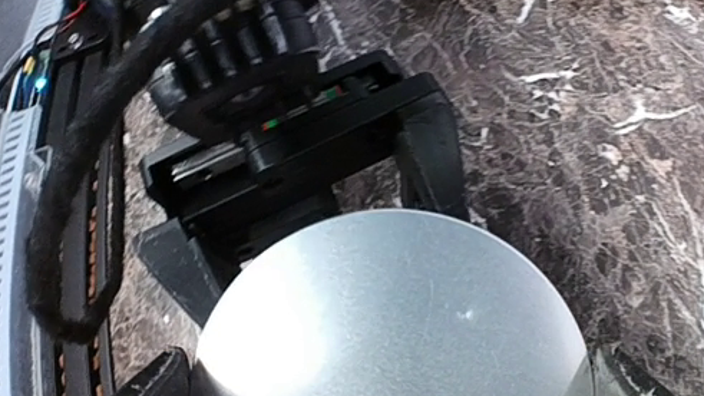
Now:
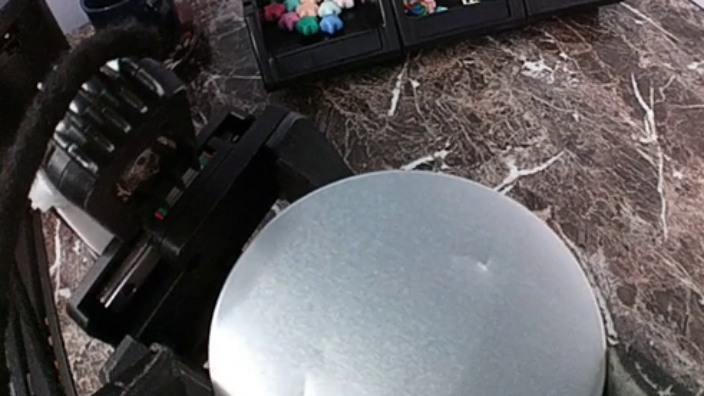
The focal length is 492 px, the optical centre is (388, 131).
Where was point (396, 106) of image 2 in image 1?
[527, 15]
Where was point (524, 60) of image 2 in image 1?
[667, 4]
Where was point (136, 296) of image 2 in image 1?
moved
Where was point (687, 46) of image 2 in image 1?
out of view
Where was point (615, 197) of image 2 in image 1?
out of view
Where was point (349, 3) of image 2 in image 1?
out of view
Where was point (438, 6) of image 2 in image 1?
out of view
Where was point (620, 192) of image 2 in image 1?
out of view
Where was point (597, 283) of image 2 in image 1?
out of view
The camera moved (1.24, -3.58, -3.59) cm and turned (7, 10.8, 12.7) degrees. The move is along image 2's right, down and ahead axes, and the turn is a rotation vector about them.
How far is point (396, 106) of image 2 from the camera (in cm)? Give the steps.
Match in image 1: (527, 15)
Lens distortion: too large to triangulate
Estimated depth ≈ 41.5 cm
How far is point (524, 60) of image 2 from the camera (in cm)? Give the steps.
Match in image 1: (667, 4)
Lens distortion: too large to triangulate
Estimated depth ≈ 43.9 cm
